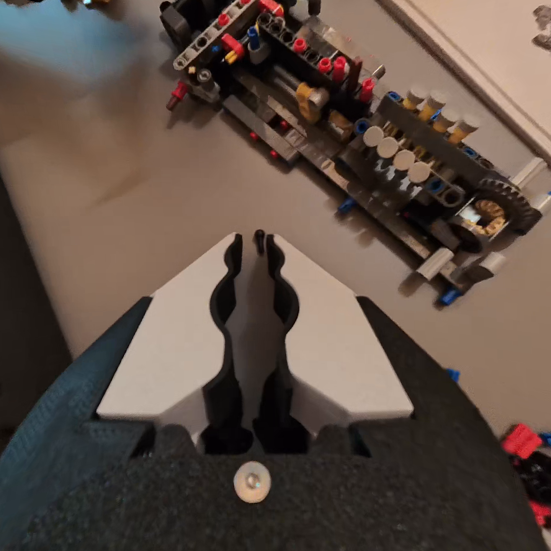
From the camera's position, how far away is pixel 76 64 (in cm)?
18.9

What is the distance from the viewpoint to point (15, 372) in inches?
5.40

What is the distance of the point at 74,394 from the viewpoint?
2.57 inches

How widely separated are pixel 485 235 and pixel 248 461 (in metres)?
0.133

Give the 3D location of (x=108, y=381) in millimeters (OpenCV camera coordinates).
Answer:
(-38, 24, 68)

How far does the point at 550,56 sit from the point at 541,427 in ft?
0.605

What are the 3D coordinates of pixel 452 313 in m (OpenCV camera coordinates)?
(0.082, 0.018, 0.151)

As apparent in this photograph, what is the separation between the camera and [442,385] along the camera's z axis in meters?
0.072

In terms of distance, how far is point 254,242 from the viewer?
0.163 meters

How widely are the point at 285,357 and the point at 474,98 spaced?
18.1 cm

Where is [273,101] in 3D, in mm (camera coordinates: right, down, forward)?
(-2, -95, 166)

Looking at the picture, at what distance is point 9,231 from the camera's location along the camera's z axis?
160 millimetres

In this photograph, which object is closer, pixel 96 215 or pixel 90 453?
pixel 90 453

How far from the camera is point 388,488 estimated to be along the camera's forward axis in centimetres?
5.1

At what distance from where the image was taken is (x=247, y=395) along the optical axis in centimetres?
14.9

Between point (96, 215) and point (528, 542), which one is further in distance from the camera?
point (96, 215)

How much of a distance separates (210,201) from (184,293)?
8.7 centimetres

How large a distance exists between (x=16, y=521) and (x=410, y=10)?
25.9cm

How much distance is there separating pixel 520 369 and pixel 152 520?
16.2 cm

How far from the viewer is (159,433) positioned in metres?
0.060
